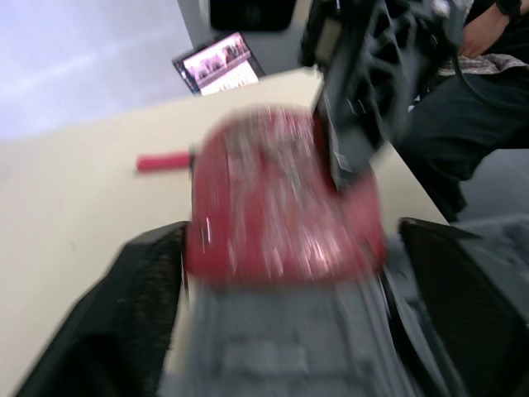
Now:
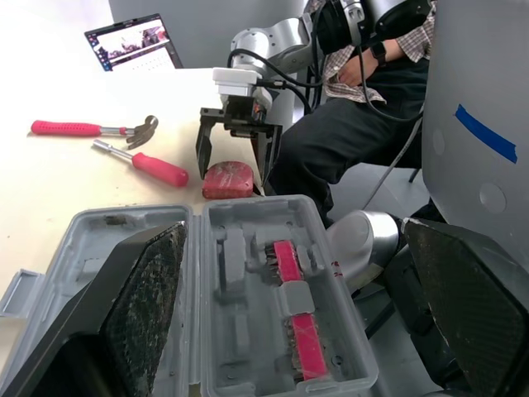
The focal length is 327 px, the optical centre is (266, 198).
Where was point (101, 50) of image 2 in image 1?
[187, 75]
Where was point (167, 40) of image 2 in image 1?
[248, 51]
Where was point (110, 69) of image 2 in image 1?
[198, 91]
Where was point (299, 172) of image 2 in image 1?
[423, 172]
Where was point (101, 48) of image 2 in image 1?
[187, 72]
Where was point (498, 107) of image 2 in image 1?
out of view
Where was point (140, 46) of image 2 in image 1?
[223, 64]
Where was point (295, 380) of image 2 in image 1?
out of view
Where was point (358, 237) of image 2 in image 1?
out of view
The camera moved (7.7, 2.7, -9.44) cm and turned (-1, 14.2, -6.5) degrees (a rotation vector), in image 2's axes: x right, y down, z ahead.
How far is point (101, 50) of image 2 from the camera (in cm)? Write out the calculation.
Match in image 1: (187, 75)
Lens distortion: small
With the camera's turn undone = (187, 75) rotated by (1, -14.2, 6.5) degrees = (110, 43)
Disparity in x = 110 - 101 = 9 px, too small to triangulate
Depth by eye: about 87.5 cm
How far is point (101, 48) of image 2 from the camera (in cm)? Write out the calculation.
Match in image 1: (187, 72)
Lens distortion: small
With the camera's turn undone = (187, 72) rotated by (1, -14.2, 6.5) degrees = (110, 39)
Disparity in x = 110 - 101 = 9 px, too small to triangulate
Depth by eye: about 87.6 cm
